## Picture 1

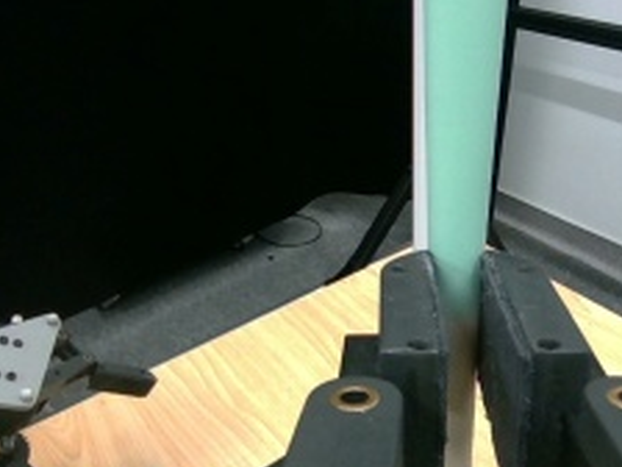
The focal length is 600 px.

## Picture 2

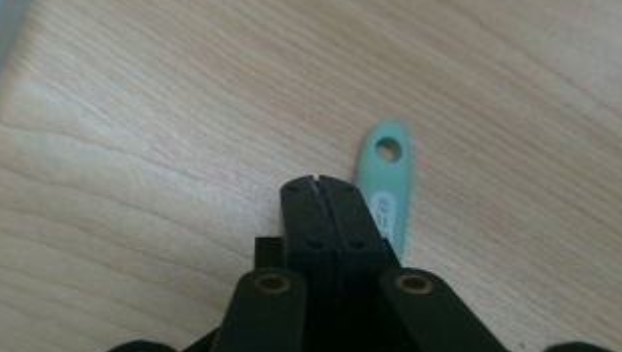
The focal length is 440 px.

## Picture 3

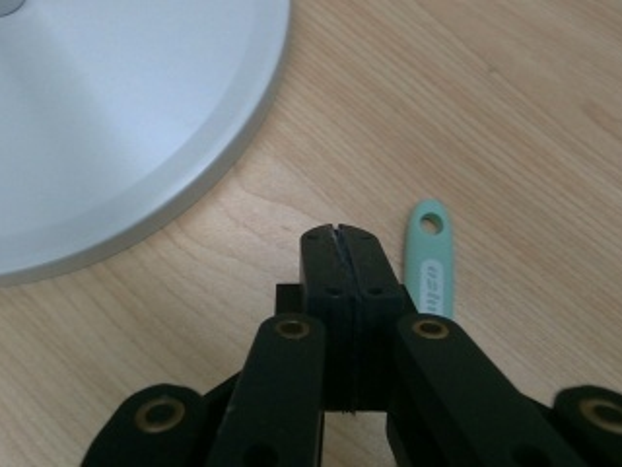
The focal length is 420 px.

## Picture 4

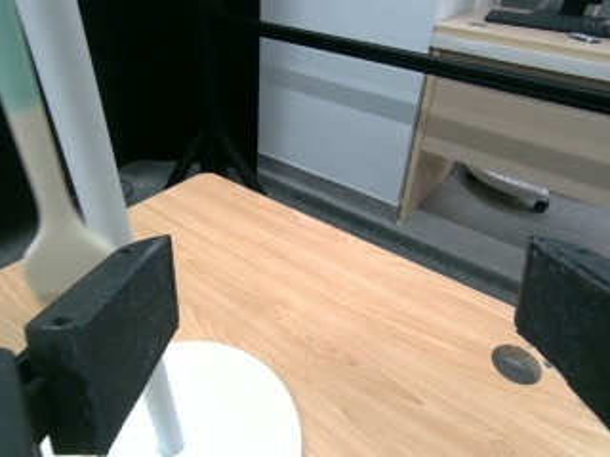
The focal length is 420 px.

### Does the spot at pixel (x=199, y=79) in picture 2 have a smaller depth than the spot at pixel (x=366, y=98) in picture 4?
Yes.

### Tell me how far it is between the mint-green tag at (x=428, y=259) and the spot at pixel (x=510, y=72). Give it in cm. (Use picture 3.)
8 cm.

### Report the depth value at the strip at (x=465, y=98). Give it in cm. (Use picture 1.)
8 cm.

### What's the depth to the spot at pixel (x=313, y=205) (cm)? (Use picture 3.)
14 cm.

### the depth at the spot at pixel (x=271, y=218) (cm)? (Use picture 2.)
12 cm.

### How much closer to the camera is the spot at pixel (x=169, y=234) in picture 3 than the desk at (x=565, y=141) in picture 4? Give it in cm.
105 cm.

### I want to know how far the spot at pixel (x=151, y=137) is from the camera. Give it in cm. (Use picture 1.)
148 cm.

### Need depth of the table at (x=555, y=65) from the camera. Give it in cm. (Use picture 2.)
14 cm.

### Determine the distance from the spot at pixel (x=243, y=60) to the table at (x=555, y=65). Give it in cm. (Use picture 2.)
10 cm.

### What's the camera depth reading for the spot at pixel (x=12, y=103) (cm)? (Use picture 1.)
128 cm.

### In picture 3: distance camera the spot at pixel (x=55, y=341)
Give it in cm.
13 cm.

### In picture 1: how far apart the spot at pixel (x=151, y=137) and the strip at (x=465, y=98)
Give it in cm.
146 cm.

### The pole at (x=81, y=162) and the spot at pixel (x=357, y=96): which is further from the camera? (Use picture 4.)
The spot at pixel (x=357, y=96).

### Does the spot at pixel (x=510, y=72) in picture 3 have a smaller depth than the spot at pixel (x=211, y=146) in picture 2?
No.

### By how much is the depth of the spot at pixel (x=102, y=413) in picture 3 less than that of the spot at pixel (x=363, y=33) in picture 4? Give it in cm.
125 cm.

